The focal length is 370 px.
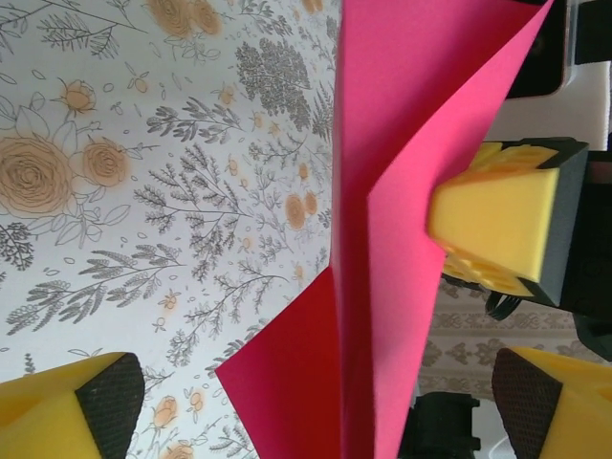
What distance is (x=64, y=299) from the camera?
0.193 m

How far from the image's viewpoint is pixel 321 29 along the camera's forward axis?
1.758 ft

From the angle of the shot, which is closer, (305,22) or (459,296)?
(305,22)

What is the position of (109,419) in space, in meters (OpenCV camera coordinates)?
(-0.043, 0.041, 0.080)

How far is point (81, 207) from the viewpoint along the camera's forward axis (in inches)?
8.13

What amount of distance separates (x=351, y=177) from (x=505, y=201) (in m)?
0.052

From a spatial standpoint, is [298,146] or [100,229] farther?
[298,146]

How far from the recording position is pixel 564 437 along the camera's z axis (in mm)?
68

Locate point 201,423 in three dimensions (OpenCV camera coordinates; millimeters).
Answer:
(-77, 138, 265)

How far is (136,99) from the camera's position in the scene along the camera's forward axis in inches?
9.65

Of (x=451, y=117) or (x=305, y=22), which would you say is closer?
(x=451, y=117)

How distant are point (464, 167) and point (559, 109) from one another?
0.075 meters

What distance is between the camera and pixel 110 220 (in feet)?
0.724

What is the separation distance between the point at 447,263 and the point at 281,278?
0.255m

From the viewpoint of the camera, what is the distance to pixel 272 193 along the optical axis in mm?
377

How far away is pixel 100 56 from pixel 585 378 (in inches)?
10.78

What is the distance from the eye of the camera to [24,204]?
18.2 cm

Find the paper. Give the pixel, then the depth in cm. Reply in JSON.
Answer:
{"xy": [402, 133], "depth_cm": 9.3}
